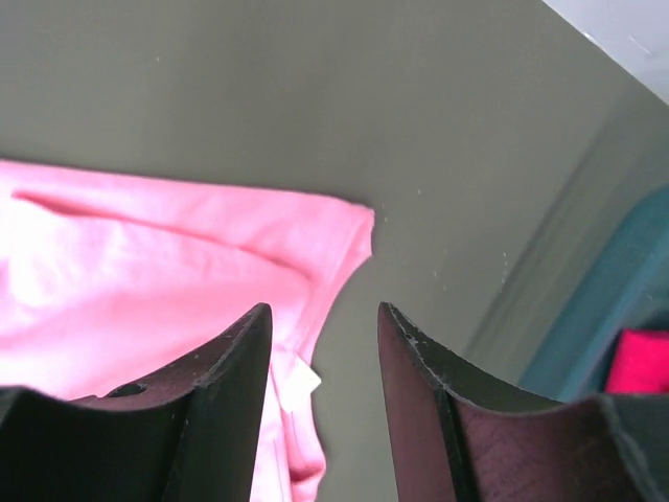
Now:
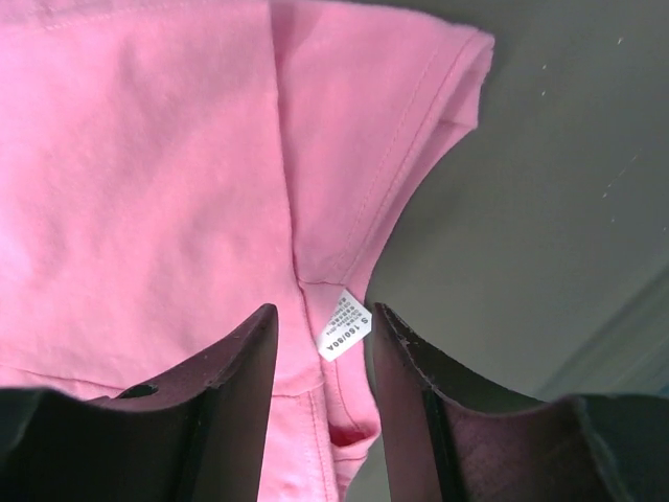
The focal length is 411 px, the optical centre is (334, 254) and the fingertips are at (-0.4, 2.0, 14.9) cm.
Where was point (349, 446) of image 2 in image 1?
[303, 483]
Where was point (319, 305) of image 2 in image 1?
[279, 365]
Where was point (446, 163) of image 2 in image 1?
[355, 275]
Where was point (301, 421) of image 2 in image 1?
[268, 462]
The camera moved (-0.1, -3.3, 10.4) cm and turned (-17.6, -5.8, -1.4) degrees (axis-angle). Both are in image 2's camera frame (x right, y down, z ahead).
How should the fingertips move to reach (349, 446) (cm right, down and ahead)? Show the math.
Match in image 1: (303, 483)
Lens distortion: small
Without the rotation = (303, 483) rotated by (17.6, 5.8, 1.4) degrees = (343, 337)
Disparity in y = 337 - 446 = -109 px
Pixels from centre = 337 - 254 = 83 px
Depth = (focal length * move down - pixels from centre * move ahead) / disparity = (411 * (-3.3) - 83 * 10.4) / (-109) = (-1356.3 - 863.2) / (-109) = -2219.5 / (-109) = 20.4 cm
Right of the camera = (x - centre x) * depth / focal length = (349 - 334) * 20.4 / 411 = 0.7 cm
Down from the camera = (y - centre y) * depth / focal length = (446 - 254) * 20.4 / 411 = 9.5 cm
Offset = (right, down, depth) - fingertips = (0.7, 9.5, 20.4) - (-0.4, 2.0, 14.9) = (1.1, 7.5, 5.5) cm
Would the fingertips close on that exact spot? no
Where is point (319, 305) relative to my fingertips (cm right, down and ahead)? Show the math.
Match in image 1: (279, 365)
Lens distortion: small
Without the rotation = (279, 365) rotated by (17.6, 5.8, 1.4) degrees = (321, 235)
Disparity in y = 235 - 305 = -70 px
Pixels from centre = 235 - 254 = -19 px
Depth = (focal length * move down - pixels from centre * move ahead) / disparity = (411 * (-3.3) - (-19) * 10.4) / (-70) = (-1356.3 - (-197.6)) / (-70) = -1158.7 / (-70) = 16.6 cm
Right of the camera = (x - centre x) * depth / focal length = (319 - 334) * 16.6 / 411 = -0.6 cm
Down from the camera = (y - centre y) * depth / focal length = (305 - 254) * 16.6 / 411 = 2.1 cm
Offset = (right, down, depth) - fingertips = (-0.6, 2.1, 16.6) - (-0.4, 2.0, 14.9) = (-0.2, 0.1, 1.7) cm
Would the fingertips close on that exact spot? maybe
